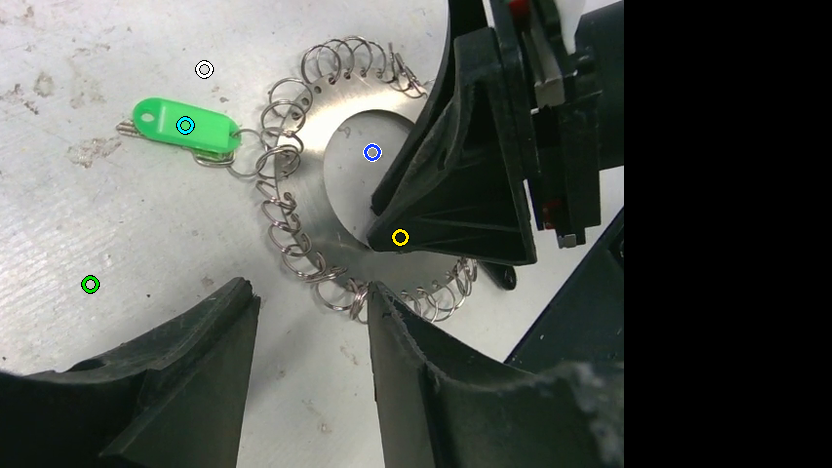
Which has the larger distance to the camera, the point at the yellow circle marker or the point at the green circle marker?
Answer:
the point at the yellow circle marker
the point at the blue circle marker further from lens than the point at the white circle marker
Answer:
yes
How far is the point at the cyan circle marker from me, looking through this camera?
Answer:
around 193 millimetres
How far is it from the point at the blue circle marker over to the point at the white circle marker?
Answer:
around 103 millimetres
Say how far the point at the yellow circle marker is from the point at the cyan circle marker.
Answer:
around 115 millimetres
